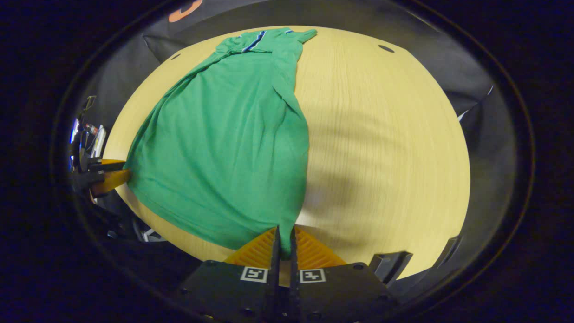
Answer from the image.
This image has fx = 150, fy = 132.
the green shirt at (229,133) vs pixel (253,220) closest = pixel (253,220)
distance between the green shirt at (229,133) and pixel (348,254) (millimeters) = 202
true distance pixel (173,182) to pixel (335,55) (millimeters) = 368
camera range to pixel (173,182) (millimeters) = 148
